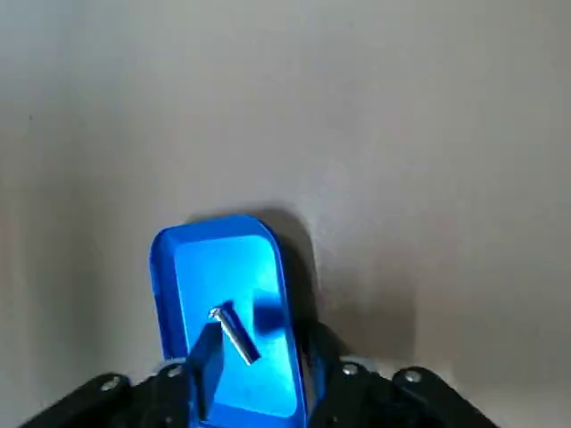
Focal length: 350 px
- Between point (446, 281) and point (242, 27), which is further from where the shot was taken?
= point (242, 27)
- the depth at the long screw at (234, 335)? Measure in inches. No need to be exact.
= 7
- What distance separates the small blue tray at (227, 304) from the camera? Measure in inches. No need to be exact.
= 7
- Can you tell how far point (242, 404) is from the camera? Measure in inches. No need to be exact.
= 7
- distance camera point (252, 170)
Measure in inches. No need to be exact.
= 7
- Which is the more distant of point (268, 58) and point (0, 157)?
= point (0, 157)
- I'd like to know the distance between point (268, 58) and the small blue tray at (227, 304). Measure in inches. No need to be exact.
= 5
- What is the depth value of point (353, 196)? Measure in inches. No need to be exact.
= 6
